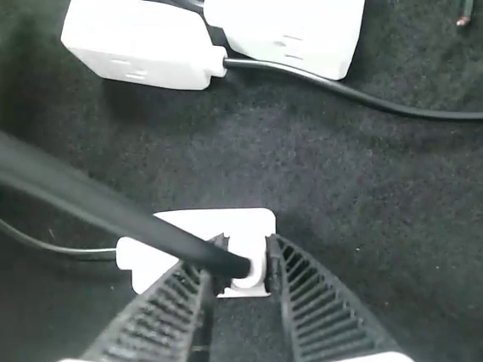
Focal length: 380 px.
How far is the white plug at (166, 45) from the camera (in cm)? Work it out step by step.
True size ≈ 5.6 cm
Edges: (63, 29), (226, 55)
Apparent size = sqrt((226 - 63)^2 + (55 - 29)^2) = 165 px
Distance from the camera = focal length * true size / apparent size = 380 * 5.6 / 165 = 12.9 cm
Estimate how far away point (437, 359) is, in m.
0.13
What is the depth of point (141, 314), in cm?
9.0
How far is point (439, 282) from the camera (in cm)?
13.3
